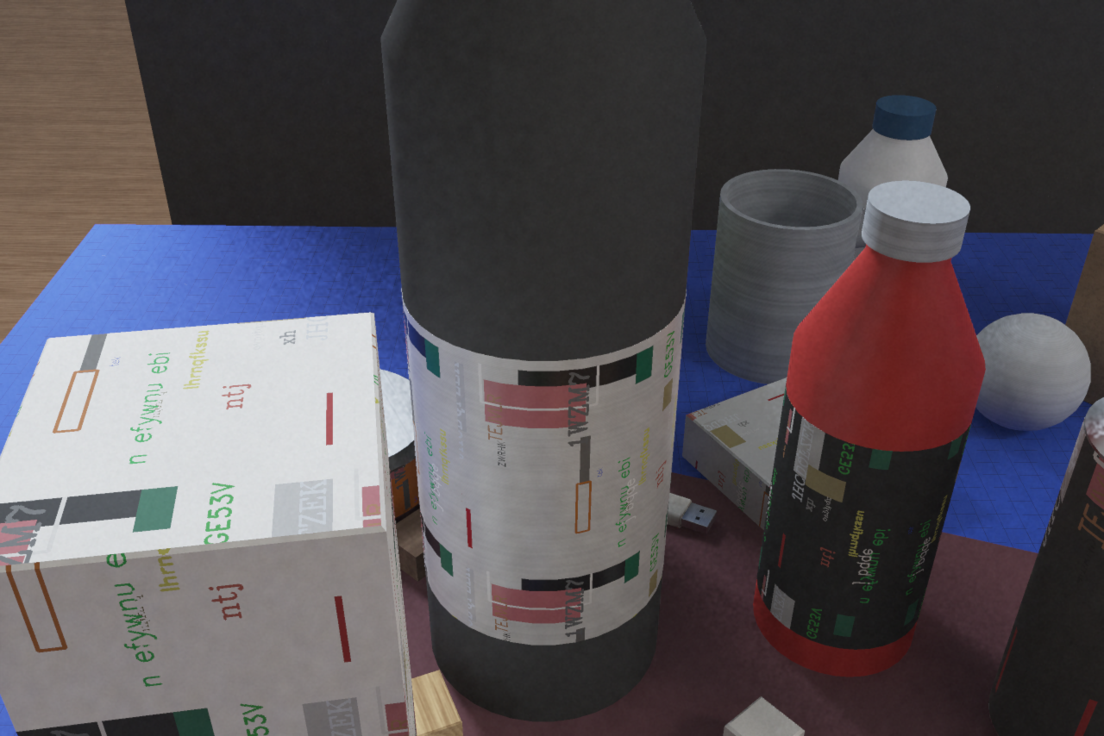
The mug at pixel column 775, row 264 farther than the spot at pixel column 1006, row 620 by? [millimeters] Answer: 99 millimeters
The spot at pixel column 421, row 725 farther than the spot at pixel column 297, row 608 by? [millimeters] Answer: 162 millimeters
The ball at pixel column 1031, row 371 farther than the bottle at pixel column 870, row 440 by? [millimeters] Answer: 154 millimeters
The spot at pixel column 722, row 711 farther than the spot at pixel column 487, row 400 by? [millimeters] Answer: 80 millimeters
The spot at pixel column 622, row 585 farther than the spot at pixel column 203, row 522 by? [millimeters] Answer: 173 millimeters
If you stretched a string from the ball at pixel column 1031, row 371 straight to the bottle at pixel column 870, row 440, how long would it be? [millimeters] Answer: 196 millimeters
